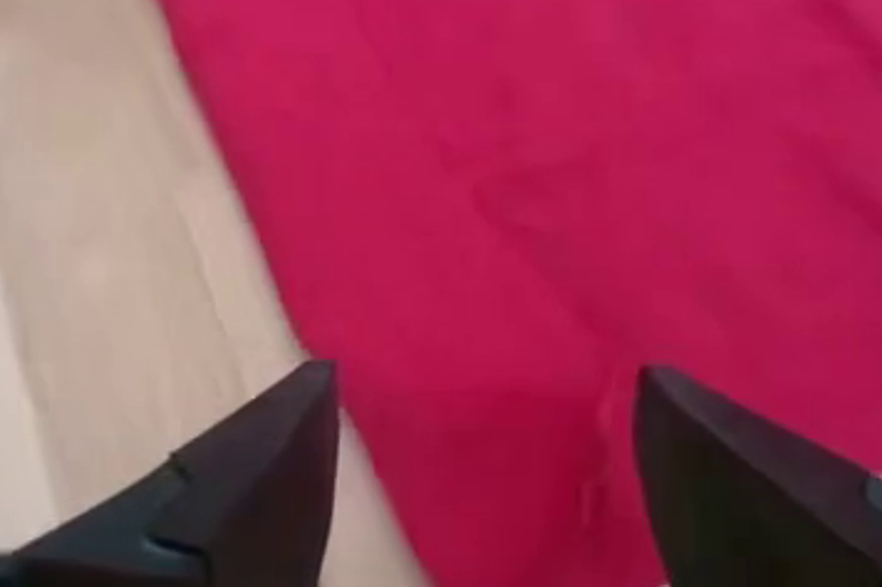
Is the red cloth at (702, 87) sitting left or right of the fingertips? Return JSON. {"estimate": "right"}
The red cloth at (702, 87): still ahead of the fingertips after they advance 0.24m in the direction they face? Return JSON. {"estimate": false}
